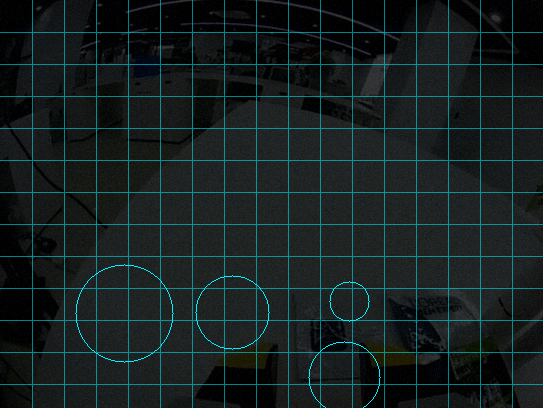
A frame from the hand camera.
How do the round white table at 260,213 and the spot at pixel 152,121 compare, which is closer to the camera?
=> The round white table at 260,213
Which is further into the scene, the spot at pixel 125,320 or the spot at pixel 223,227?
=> The spot at pixel 223,227
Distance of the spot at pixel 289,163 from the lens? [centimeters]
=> 33.9cm
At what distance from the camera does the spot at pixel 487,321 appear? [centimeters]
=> 12.5cm
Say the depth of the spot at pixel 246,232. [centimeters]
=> 19.4cm
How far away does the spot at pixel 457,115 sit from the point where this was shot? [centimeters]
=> 228.7cm
